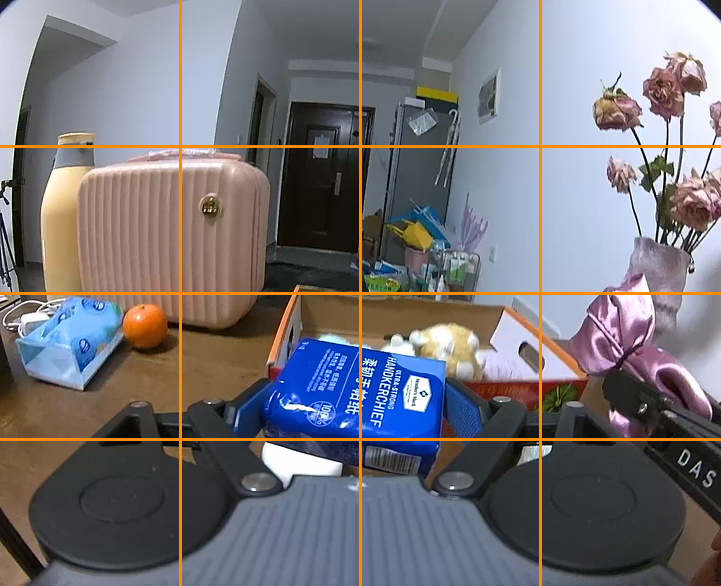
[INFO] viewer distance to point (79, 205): 36.9 centimetres.
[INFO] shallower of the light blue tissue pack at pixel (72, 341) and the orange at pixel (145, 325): The light blue tissue pack.
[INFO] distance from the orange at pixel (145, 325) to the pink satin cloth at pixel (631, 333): 47.5 centimetres.
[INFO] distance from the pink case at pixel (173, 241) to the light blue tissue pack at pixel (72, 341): 19.3 centimetres.
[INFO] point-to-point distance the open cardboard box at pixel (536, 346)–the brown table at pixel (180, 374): 44.9 centimetres.
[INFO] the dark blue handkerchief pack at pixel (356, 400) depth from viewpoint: 12.6 centimetres.
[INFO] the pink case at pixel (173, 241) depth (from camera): 39.9 centimetres.
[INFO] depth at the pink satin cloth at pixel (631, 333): 14.4 centimetres.
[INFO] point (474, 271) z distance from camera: 199.5 centimetres.
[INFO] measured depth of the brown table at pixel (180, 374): 34.3 centimetres.
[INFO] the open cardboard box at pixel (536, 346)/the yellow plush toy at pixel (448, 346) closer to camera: The yellow plush toy.
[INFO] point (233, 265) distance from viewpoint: 41.7 centimetres.
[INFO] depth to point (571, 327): 100.6 centimetres.
